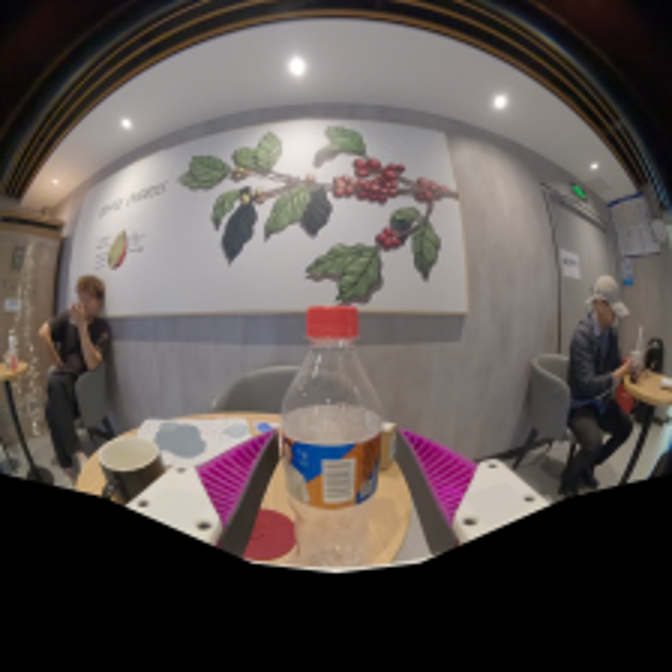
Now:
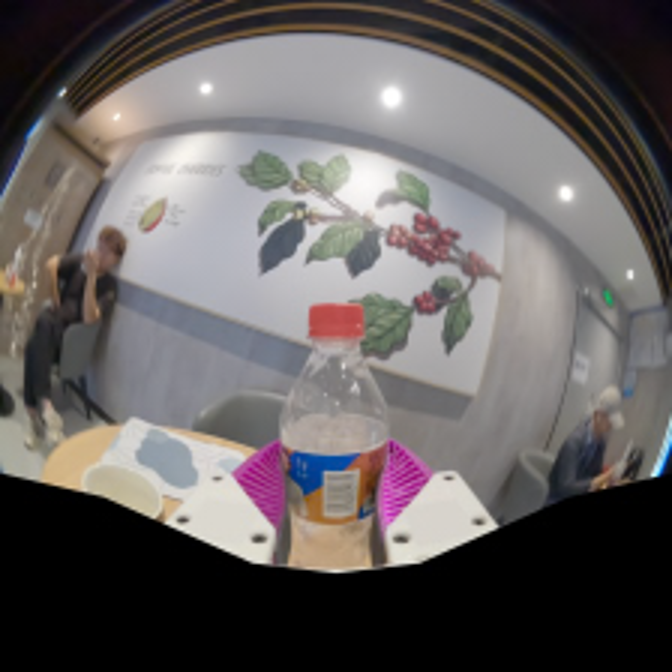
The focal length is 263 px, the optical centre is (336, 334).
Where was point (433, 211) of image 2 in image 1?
[370, 153]
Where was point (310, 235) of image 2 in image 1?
[262, 213]
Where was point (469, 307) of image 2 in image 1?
[433, 231]
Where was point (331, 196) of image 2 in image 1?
[270, 172]
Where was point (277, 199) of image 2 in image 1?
[222, 193]
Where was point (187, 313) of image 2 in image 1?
[177, 323]
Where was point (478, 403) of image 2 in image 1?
[473, 319]
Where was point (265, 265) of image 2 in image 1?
[230, 254]
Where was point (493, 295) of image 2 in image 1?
[455, 213]
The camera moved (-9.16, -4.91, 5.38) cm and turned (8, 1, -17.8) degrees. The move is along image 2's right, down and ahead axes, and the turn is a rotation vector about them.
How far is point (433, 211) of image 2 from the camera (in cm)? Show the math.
Match in image 1: (370, 153)
Lens distortion: too large to triangulate
Estimated depth ≈ 127.7 cm
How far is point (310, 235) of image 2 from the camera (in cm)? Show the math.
Match in image 1: (262, 213)
Lens distortion: too large to triangulate
Estimated depth ≈ 124.6 cm
